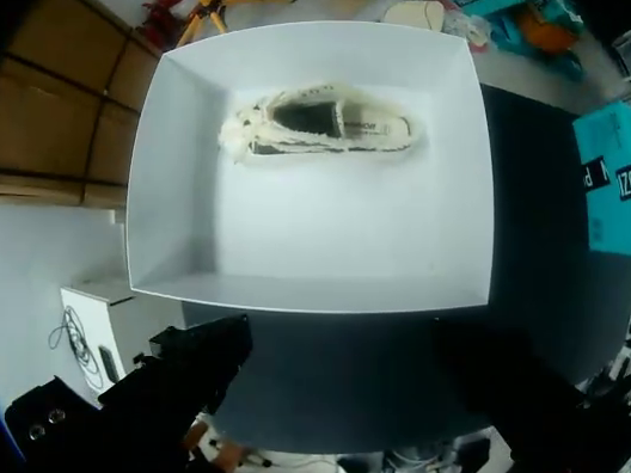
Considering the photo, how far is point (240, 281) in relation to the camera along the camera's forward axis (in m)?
0.315

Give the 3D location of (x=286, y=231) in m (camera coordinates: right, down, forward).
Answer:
(-0.041, -0.007, 0.349)

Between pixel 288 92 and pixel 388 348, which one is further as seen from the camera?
pixel 388 348

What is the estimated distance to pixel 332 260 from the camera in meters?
0.345

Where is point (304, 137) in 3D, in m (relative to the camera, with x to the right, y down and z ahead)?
(-0.013, -0.103, 0.250)

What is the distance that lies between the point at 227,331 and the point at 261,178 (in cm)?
29.5

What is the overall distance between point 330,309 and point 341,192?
0.178 metres

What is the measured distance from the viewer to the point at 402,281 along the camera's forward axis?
309mm

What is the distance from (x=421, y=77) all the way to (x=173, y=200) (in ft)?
1.254

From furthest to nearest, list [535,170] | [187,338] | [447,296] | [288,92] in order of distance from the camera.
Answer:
[535,170] → [288,92] → [447,296] → [187,338]

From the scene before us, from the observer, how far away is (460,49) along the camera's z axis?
0.196 meters

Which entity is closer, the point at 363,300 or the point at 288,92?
the point at 363,300

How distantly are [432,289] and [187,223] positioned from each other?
33.8cm

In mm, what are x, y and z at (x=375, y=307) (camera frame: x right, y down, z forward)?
(53, 64, 215)

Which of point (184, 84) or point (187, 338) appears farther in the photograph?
point (184, 84)

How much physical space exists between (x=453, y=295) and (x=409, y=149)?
8.29 inches

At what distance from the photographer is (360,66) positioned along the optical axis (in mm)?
279

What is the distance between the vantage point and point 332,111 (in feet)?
0.916

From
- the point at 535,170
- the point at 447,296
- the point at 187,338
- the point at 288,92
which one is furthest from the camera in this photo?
the point at 535,170

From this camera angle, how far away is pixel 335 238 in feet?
1.125

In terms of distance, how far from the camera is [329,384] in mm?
355

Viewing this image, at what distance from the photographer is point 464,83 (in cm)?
21.1

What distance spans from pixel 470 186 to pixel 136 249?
38.4 centimetres
